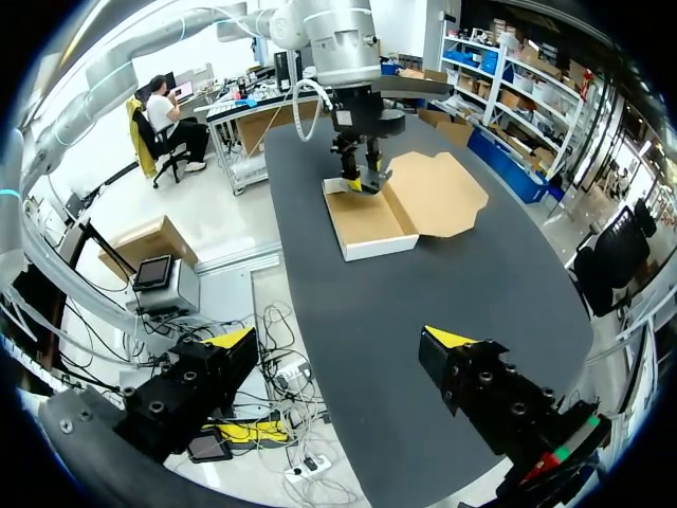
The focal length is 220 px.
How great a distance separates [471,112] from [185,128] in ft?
11.565

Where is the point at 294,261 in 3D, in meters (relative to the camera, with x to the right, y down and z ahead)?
(-0.085, 0.014, 0.406)

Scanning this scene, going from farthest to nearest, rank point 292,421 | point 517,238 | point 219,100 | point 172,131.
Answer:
point 172,131 > point 219,100 > point 292,421 > point 517,238

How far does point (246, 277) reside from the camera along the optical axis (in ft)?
3.735

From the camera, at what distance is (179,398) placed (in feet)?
0.140

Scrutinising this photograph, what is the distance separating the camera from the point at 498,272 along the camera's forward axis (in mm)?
389

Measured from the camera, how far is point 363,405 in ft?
0.869

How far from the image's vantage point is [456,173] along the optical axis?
1.400 ft

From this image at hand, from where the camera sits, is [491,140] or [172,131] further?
[491,140]

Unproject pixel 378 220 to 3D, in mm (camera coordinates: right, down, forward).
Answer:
(79, -72, 467)

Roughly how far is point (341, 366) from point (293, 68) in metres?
1.564

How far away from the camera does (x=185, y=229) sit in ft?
4.798

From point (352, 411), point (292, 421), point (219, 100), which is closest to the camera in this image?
point (352, 411)

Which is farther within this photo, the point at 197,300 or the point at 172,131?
the point at 172,131

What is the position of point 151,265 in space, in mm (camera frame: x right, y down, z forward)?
(-990, 56, 855)

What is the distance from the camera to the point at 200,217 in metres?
1.527

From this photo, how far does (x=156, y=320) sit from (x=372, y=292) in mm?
1192

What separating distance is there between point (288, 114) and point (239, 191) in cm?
72.3

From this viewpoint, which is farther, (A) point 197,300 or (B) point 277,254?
(B) point 277,254

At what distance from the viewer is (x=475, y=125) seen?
2.130 meters

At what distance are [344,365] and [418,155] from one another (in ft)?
1.619

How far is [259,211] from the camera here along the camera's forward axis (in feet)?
5.050

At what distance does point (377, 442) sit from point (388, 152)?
721 mm
